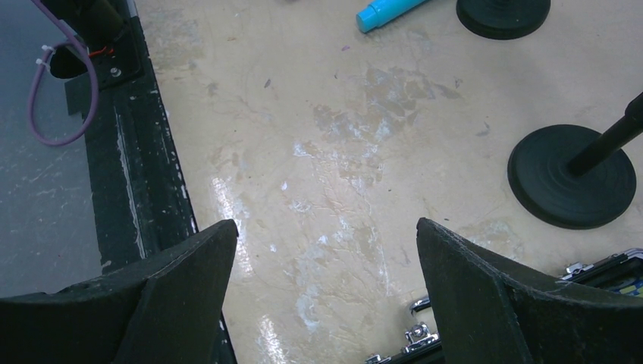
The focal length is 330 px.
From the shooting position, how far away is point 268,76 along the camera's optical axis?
0.436 meters

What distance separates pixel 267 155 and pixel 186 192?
0.344 ft

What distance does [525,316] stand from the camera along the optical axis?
0.226 ft

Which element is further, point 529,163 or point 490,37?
point 490,37

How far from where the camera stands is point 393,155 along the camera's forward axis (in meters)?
0.368

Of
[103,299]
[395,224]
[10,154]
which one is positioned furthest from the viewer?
[10,154]

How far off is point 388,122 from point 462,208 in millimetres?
128

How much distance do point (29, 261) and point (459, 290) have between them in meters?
0.478

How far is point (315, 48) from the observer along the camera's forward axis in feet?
1.452

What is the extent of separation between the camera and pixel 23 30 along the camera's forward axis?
0.537 m

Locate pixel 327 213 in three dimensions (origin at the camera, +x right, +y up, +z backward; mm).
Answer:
(0, -29, -354)

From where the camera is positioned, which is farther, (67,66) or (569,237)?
(67,66)

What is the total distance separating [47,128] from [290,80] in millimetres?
346

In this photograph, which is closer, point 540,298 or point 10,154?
point 540,298

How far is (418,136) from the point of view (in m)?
0.372

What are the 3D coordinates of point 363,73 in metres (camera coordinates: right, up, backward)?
(0.045, 0.144, -0.416)

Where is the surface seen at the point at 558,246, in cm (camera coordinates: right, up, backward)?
(21.8, -5.7, -30.8)

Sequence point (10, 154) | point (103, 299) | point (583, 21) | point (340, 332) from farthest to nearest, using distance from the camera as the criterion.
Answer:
1. point (10, 154)
2. point (583, 21)
3. point (340, 332)
4. point (103, 299)

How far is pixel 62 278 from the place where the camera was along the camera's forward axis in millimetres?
363

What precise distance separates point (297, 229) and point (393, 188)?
111mm

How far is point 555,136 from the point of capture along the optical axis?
1.099ft

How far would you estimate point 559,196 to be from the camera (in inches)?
12.23

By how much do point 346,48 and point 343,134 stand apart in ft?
0.433
